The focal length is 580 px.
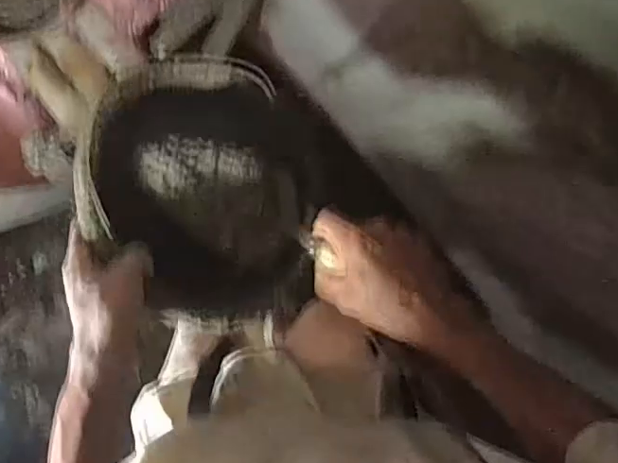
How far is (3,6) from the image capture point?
1.087 meters

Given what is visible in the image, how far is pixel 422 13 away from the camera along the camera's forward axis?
3.130 ft

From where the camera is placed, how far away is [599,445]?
333 millimetres

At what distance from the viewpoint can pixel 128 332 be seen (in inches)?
16.64
